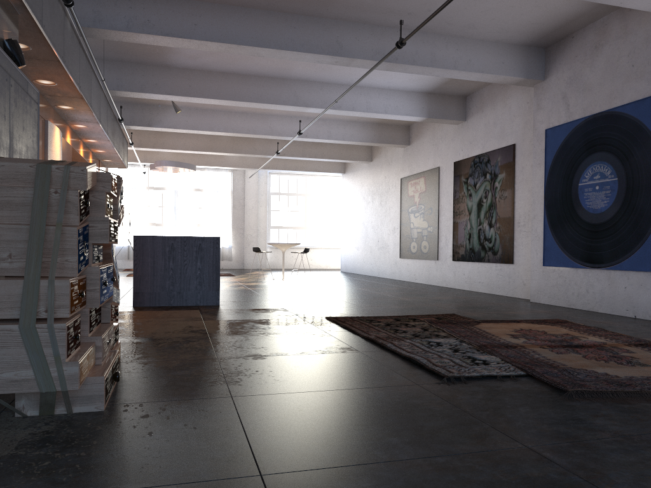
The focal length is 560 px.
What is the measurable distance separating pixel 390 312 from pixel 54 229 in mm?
4948

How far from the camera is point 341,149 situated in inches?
663

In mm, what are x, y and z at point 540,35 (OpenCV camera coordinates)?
(2796, -3228, 8240)

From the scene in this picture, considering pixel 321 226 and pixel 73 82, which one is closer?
pixel 73 82

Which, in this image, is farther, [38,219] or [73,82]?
[73,82]

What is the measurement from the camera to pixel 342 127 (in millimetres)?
13836

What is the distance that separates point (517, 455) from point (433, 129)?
37.6 ft

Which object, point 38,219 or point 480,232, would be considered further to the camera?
point 480,232

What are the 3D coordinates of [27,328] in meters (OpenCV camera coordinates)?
(-1.41, 0.32, 2.46)

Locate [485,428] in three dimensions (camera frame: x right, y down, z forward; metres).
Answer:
(0.62, 0.79, 2.57)

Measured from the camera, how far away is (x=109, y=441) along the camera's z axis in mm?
2345

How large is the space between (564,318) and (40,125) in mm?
6902

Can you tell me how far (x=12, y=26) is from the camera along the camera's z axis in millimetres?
4452

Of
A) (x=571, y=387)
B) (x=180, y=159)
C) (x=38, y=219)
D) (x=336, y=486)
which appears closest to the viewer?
(x=336, y=486)

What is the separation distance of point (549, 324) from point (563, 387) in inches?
118

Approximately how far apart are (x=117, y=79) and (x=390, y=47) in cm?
481

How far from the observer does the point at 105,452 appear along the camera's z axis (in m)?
2.22

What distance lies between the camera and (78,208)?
281 centimetres

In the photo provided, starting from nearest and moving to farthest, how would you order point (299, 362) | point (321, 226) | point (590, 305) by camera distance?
point (299, 362) < point (590, 305) < point (321, 226)

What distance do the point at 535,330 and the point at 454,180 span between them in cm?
683

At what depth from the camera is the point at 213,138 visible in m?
15.7

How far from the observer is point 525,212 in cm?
958

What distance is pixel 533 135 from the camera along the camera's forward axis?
9.01 meters
